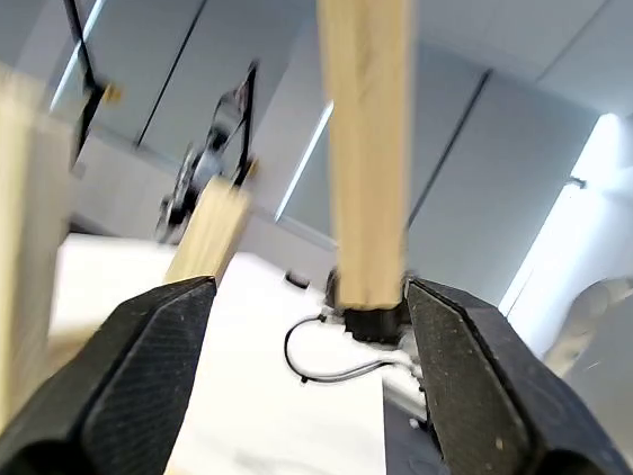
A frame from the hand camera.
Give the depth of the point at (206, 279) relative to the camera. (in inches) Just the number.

3.8

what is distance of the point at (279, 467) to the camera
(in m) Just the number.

0.332

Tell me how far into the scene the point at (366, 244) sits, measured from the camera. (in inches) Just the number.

7.5

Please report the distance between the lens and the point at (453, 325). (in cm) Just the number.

7.0

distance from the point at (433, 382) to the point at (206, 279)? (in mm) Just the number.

65

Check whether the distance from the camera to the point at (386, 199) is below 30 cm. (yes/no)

yes

